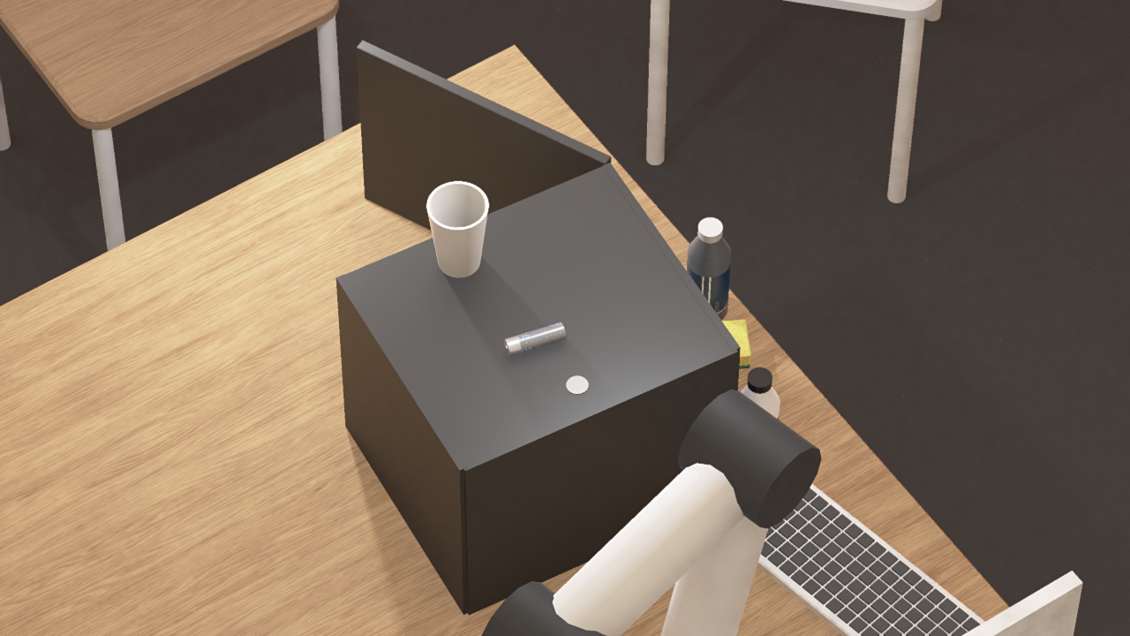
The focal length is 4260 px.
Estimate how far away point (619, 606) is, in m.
4.54
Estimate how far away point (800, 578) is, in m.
5.10
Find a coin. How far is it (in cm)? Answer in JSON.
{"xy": [576, 385], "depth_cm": 491.7}
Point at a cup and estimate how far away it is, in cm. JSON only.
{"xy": [458, 226], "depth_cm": 501.7}
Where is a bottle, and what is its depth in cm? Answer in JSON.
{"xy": [711, 264], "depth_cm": 525.4}
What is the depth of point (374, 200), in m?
5.46
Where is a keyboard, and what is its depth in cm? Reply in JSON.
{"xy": [856, 576], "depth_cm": 510.4}
